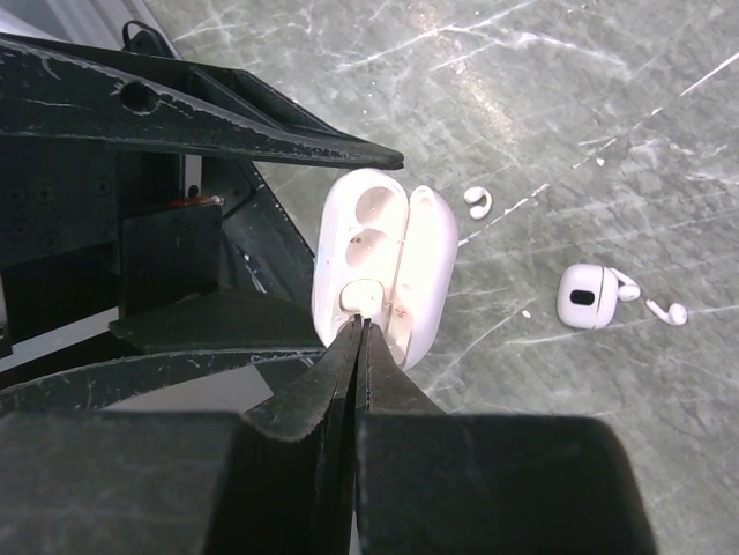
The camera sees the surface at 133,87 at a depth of 4.8 inches.
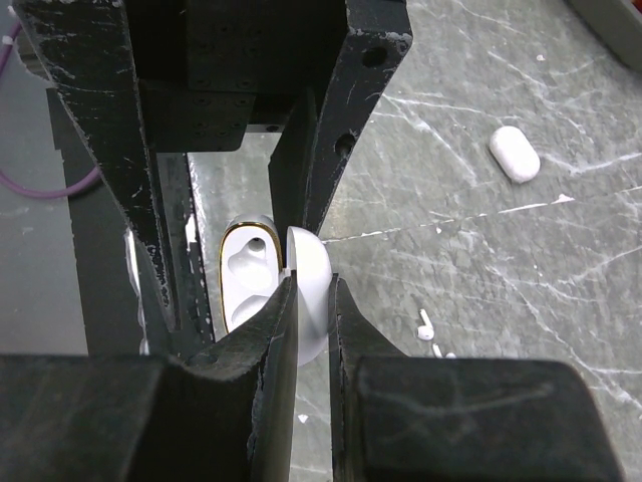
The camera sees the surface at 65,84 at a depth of 3.8 inches.
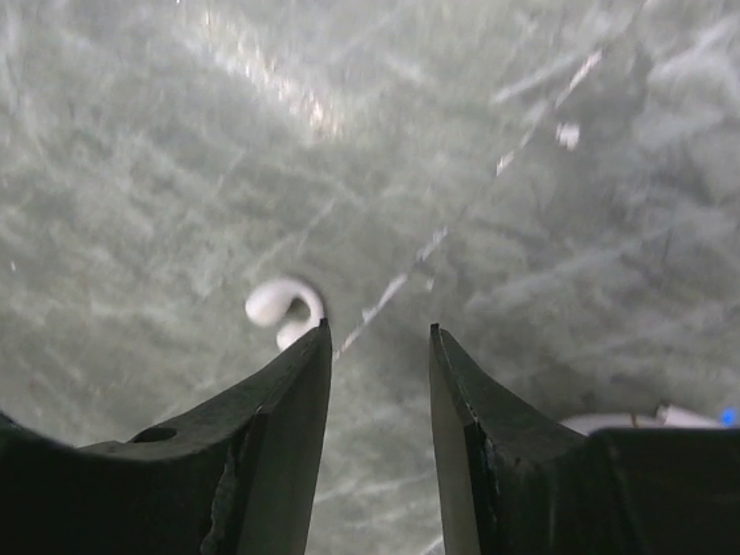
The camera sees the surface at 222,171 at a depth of 6.9 inches.
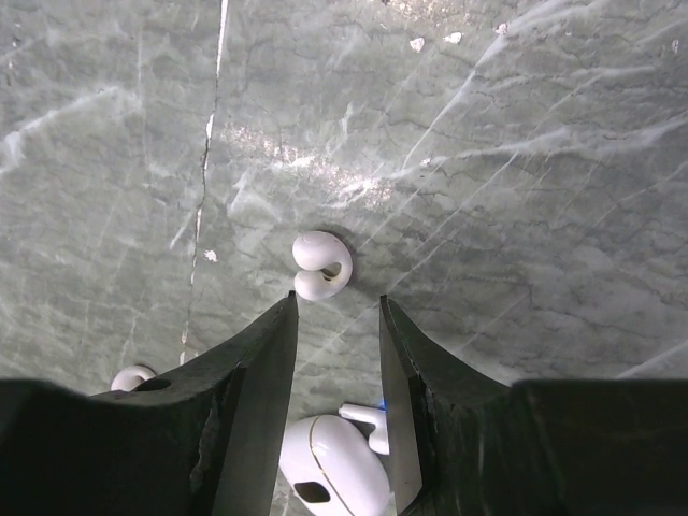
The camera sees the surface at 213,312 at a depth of 8.0 inches.
